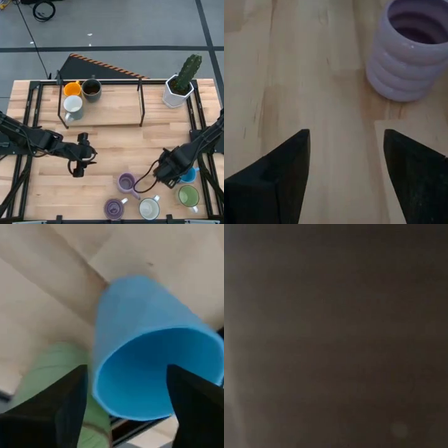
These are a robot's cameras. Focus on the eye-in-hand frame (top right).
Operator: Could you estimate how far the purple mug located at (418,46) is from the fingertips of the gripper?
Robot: 13.6 cm.
